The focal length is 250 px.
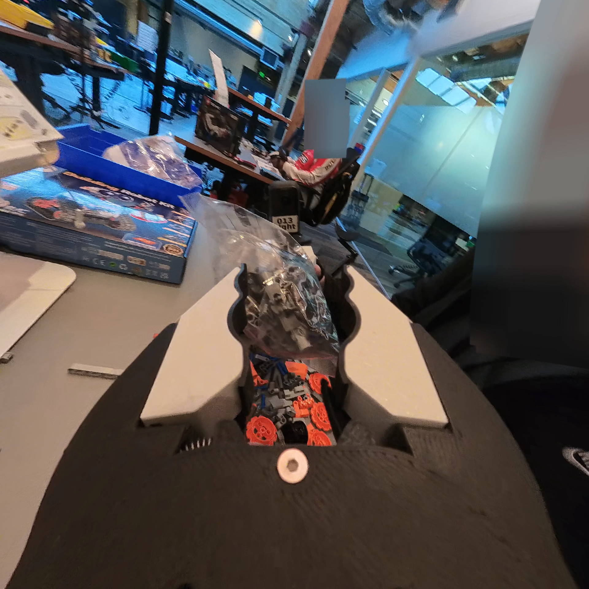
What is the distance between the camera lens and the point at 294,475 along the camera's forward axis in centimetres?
5.2

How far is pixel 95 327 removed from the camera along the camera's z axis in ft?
1.086

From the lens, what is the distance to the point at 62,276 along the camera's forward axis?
367mm

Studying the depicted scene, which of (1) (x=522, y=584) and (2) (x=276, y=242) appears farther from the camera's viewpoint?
(2) (x=276, y=242)

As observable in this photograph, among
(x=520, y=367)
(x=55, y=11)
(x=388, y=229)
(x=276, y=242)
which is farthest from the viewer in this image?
(x=388, y=229)

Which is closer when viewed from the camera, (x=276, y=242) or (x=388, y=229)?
(x=276, y=242)

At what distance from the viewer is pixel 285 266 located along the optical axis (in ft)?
0.624

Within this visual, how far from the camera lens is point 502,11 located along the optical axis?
229.4 centimetres

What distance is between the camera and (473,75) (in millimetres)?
3171

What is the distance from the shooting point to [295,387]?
37.4 cm

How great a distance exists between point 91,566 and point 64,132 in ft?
2.613

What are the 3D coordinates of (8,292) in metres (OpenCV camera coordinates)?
(-0.364, -0.002, 0.315)

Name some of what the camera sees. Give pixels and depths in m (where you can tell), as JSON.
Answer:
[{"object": "box", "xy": [95, 223], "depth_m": 0.403}, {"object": "glass wall", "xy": [424, 153]}]

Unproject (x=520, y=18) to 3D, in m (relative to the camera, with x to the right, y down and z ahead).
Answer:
(1.935, -2.360, 2.114)

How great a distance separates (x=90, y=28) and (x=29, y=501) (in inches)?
140.15

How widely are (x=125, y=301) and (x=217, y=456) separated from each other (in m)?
0.415

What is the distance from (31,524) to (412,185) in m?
3.528

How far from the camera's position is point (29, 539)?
1.70 inches
